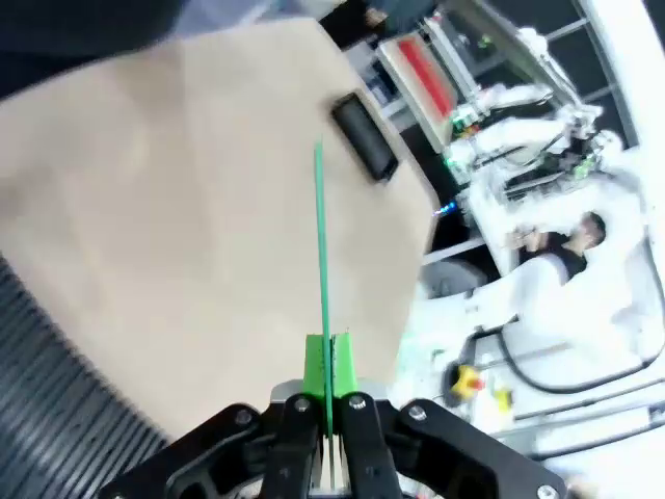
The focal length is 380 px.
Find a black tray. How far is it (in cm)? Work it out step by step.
Location: (364, 137)
Edge pixels: (340, 98), (390, 177)
Size in the image = √((390 − 340)² + (177 − 98)²) = 93 px
Real size ≈ 18.7 cm
Distance from the camera = focal length × real size ÷ size in the image = 380 × 18.7 ÷ 93 = 76.4 cm
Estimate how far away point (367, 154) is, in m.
0.71
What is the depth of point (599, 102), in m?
3.48
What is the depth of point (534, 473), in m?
0.07
